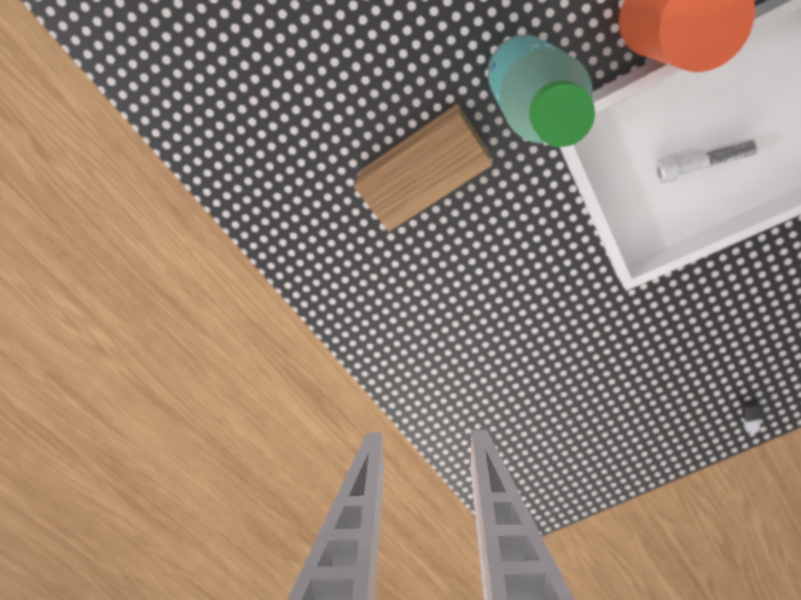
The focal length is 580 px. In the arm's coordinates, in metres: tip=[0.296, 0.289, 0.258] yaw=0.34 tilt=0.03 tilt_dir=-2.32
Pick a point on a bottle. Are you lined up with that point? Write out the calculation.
Bottle: pixel (542, 91)
Spot straight below the gripper: (434, 154)
Gap right in the image ~ 0.053 m
Gap up in the image ~ 0.061 m
Image right, in the arm's axes = (cos(yaw), sin(yaw)) = (cos(0.34), sin(0.34)) = (0.943, 0.333)
Image up, in the arm's axes = (-sin(yaw), cos(yaw)) = (-0.333, 0.943)
Move = gap right * image right + gap up * image up = 0.053 * (0.943, 0.333) + 0.061 * (-0.333, 0.943) = (0.030, 0.075) m
New position = tip + move = (0.296, 0.289) + (0.030, 0.075) = (0.326, 0.364) m
Length of the move = sqrt(0.030**2 + 0.075**2) = 0.081 m
Lined up (within 0.02 m)? 0.081 >= 0.02, so no
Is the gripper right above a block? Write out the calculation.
Block: pixel (423, 168)
Spot straight below the gripper: (434, 154)
Gap right in the image ~ -0.008 m
Gap up in the image ~ -0.010 m
Image right, in the arm's axes = (cos(yaw), sin(yaw)) = (cos(0.34), sin(0.34)) = (0.943, 0.333)
Image up, in the arm's axes = (-sin(yaw), cos(yaw)) = (-0.333, 0.943)
Move = gap right * image right + gap up * image up = -0.008 * (0.943, 0.333) + (-0.010) * (-0.333, 0.943) = (-0.004, -0.012) m
New position = tip + move = (0.296, 0.289) + (-0.004, -0.012) = (0.292, 0.277) m
Length of the move = sqrt((-0.004)**2 + (-0.012)**2) = 0.013 m
Lined up (within 0.02 m)? 0.013 < 0.02, so yes
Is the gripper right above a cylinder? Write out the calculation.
Cylinder: pixel (687, 19)
Spot straight below the gripper: (434, 154)
Gap right in the image ~ 0.143 m
Gap up in the image ~ 0.088 m
Image right, in the arm's axes = (cos(yaw), sin(yaw)) = (cos(0.34), sin(0.34)) = (0.943, 0.333)
Image up, in the arm's axes = (-sin(yaw), cos(yaw)) = (-0.333, 0.943)
Move = gap right * image right + gap up * image up = 0.143 * (0.943, 0.333) + 0.088 * (-0.333, 0.943) = (0.106, 0.131) m
New position = tip + move = (0.296, 0.289) + (0.106, 0.131) = (0.402, 0.420) m
Length of the move = sqrt(0.106**2 + 0.131**2) = 0.169 m
Lined up (within 0.02 m)? 0.169 >= 0.02, so no
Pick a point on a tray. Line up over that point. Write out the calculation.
Tray: pixel (713, 113)
Spot straight below the gripper: (434, 154)
Gap right in the image ~ 0.206 m
Gap up in the image ~ 0.021 m
Image right, in the arm's axes = (cos(yaw), sin(yaw)) = (cos(0.34), sin(0.34)) = (0.943, 0.333)
Image up, in the arm's axes = (-sin(yaw), cos(yaw)) = (-0.333, 0.943)
Move = gap right * image right + gap up * image up = 0.206 * (0.943, 0.333) + 0.021 * (-0.333, 0.943) = (0.187, 0.088) m
New position = tip + move = (0.296, 0.289) + (0.187, 0.088) = (0.483, 0.377) m
Length of the move = sqrt(0.187**2 + 0.088**2) = 0.207 m
Lined up before moving (within 0.02 m)? 0.207 >= 0.02, so no
